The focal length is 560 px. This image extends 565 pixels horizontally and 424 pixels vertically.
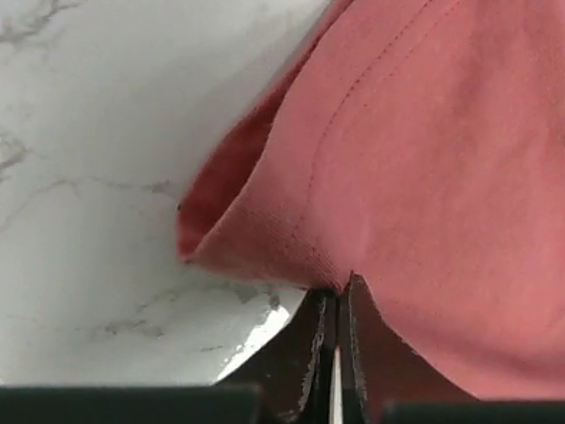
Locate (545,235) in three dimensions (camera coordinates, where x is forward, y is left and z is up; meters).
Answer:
(0.199, -0.097, -0.009)

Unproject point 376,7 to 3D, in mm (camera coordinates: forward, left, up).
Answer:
(143, -24, 52)

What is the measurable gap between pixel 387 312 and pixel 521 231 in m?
0.061

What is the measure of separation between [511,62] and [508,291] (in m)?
0.082

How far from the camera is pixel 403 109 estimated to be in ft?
0.512

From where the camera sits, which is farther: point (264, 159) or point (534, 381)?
point (534, 381)

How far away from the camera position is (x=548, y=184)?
7.52 inches

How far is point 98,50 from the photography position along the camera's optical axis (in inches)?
4.53

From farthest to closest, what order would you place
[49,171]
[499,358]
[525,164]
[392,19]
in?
[499,358], [525,164], [392,19], [49,171]

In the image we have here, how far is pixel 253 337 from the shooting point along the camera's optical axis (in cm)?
15.1

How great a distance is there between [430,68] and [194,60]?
69 millimetres

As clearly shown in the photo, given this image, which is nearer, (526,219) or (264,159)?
(264,159)

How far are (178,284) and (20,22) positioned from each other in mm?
63

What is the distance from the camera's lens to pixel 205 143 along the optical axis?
5.13 inches

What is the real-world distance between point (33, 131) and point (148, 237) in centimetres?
3.2

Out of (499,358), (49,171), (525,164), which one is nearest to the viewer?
(49,171)

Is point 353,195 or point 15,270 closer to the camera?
point 15,270

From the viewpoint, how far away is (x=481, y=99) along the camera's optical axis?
0.167m

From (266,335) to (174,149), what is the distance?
57mm

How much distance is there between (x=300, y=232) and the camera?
14.5 cm

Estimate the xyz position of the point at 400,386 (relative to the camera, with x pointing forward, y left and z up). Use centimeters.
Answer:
(7.8, -1.7, -2.5)

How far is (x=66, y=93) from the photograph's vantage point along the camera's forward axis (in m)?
0.114

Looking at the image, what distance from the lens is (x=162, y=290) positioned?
135mm
